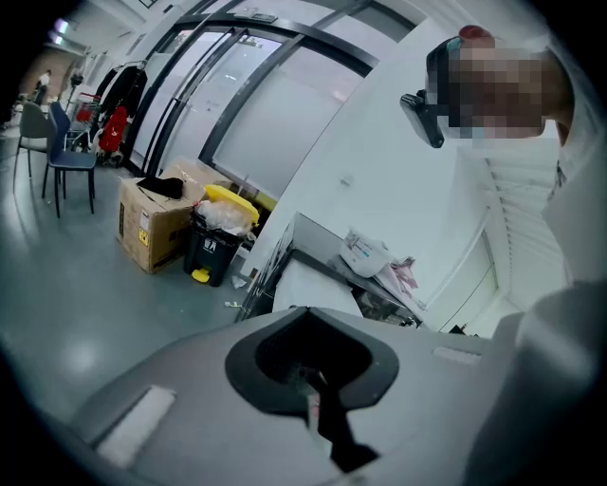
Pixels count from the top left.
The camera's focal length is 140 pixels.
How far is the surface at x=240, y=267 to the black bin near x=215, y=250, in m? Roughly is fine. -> approx 0.54 m
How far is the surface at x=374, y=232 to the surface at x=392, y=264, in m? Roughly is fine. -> approx 0.78 m
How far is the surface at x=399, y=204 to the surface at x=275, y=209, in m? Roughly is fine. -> approx 1.08 m
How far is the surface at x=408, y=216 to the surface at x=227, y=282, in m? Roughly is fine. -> approx 1.72 m
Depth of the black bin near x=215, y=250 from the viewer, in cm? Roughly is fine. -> Around 84 cm.
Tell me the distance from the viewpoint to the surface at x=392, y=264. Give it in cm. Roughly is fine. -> Its depth is about 49 cm.
